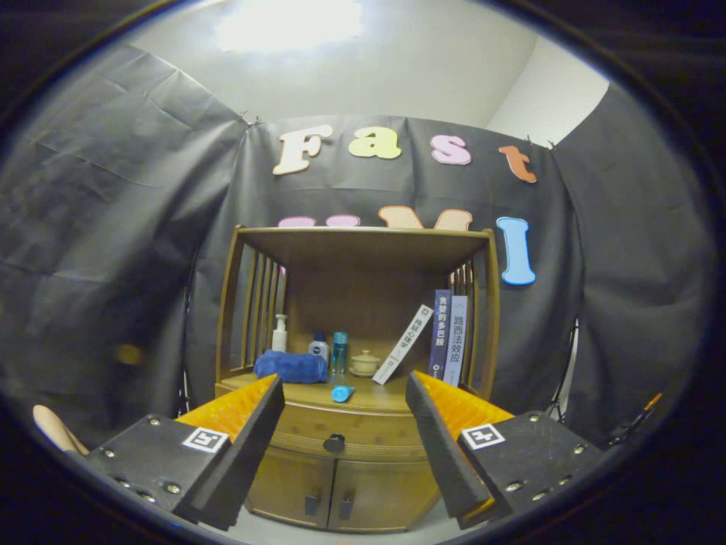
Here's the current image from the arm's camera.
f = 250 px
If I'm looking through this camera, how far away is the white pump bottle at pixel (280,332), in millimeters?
Maybe 666 mm.
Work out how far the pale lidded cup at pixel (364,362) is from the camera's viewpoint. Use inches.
The camera is 24.2 in from the pale lidded cup at pixel (364,362).
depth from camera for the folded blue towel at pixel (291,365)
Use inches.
Its depth is about 19.6 in.
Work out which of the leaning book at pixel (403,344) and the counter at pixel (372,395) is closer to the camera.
The counter is closest.
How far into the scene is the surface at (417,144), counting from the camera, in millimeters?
It's roughly 1082 mm from the lens.
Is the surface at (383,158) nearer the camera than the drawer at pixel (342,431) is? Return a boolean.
False
